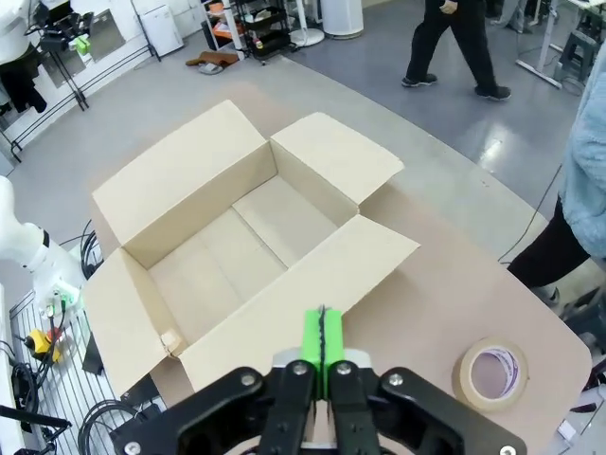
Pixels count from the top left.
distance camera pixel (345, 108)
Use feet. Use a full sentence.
The distance between the lens and pixel (345, 108) is 7.2ft.

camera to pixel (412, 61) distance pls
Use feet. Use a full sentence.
The distance between the lens and pixel (412, 61) is 6.8ft.

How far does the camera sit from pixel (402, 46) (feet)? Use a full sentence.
Pixel (402, 46) lies at roughly 8.7ft from the camera.

